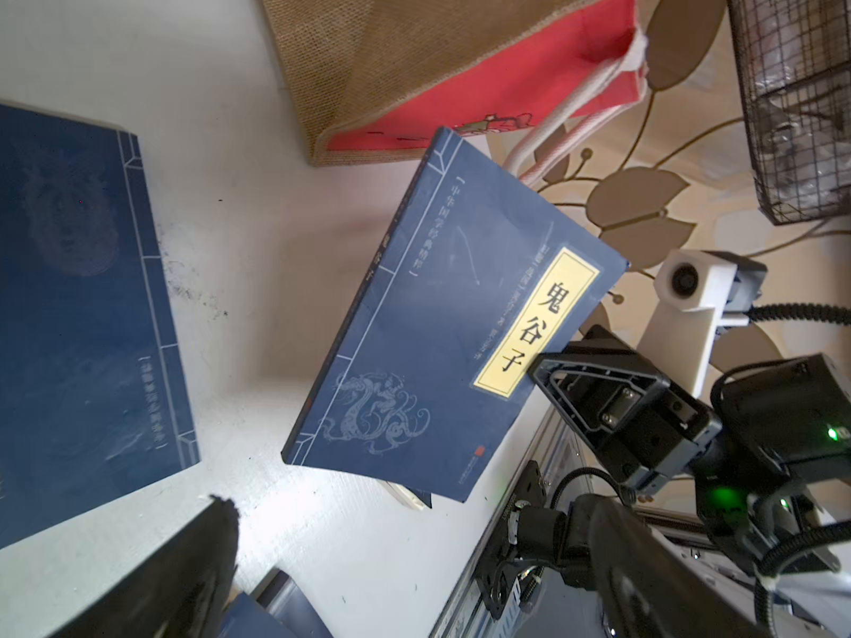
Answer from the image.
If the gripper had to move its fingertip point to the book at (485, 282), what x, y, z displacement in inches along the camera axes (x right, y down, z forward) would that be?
(1.6, -2.7, 4.3)
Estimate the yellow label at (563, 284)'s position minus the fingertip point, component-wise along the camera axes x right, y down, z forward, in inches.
(3.6, -2.7, 4.9)
